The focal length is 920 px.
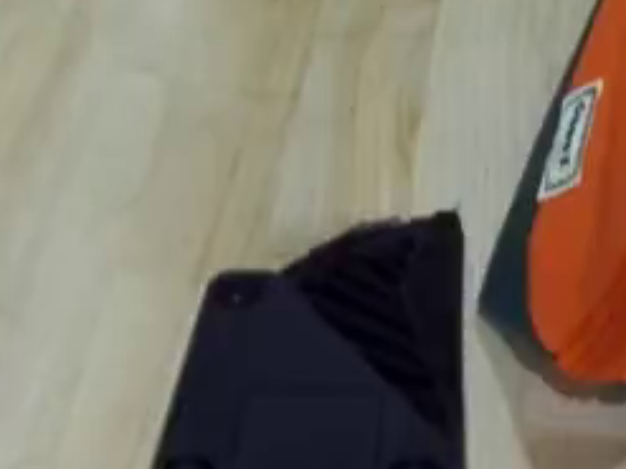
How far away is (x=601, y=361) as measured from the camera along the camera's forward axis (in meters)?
0.239

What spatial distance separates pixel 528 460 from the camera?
27.2cm

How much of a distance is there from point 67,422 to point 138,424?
0.021 metres

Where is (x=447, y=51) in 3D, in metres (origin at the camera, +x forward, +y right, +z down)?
(0.343, 0.051, -0.069)

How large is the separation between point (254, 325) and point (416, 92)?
22.0 cm

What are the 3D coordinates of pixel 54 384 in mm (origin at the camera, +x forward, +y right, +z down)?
(300, -76, 44)

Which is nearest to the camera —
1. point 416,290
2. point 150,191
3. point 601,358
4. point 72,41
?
point 416,290

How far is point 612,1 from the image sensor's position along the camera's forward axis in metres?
0.289

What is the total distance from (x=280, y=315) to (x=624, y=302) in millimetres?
123

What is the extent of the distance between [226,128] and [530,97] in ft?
0.363

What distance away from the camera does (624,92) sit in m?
0.245

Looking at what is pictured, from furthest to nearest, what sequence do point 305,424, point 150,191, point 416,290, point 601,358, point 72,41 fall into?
1. point 72,41
2. point 150,191
3. point 601,358
4. point 416,290
5. point 305,424

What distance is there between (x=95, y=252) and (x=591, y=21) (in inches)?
7.32

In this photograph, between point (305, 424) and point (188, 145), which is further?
point (188, 145)

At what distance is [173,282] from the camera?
31.1cm

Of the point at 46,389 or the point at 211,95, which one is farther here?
the point at 211,95

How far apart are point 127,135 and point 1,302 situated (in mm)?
69

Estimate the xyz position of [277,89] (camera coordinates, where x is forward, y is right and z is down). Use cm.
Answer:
(34.2, -1.2, -5.3)

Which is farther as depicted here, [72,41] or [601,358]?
[72,41]

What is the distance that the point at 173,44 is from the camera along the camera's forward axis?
0.356m

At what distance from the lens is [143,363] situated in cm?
29.9

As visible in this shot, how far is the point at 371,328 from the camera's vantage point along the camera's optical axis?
13.3 centimetres

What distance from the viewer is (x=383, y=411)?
114 millimetres
